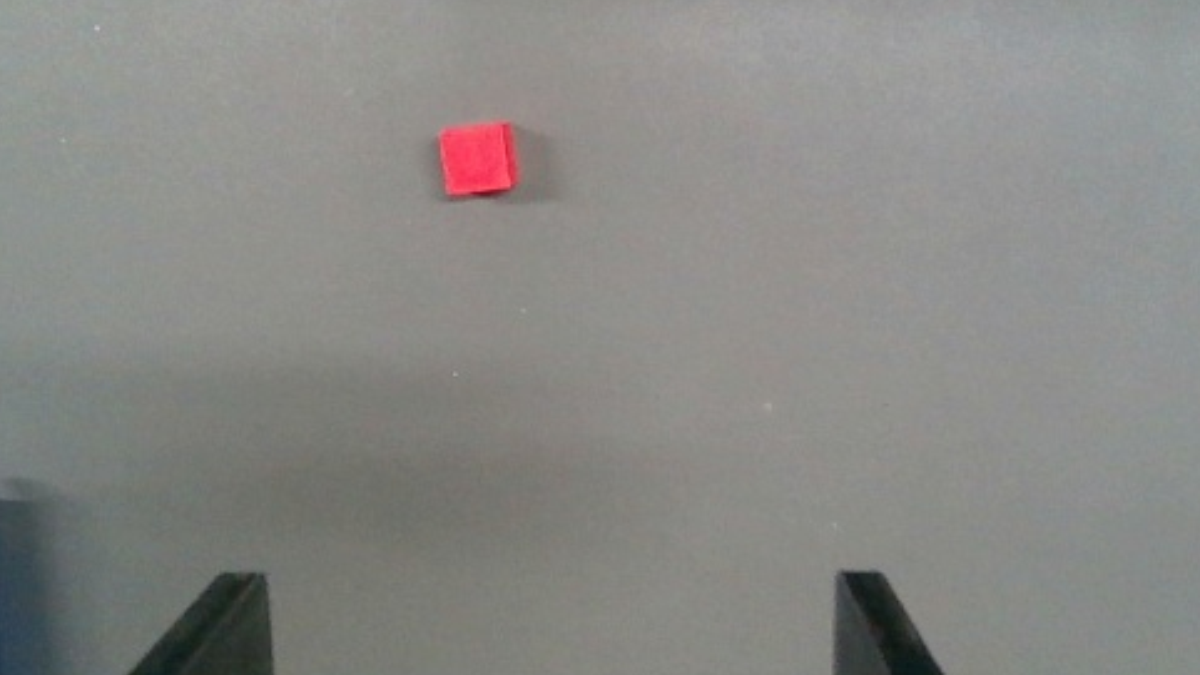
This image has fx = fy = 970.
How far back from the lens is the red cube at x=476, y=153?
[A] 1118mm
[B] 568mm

B

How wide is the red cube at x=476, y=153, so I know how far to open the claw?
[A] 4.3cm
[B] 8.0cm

A

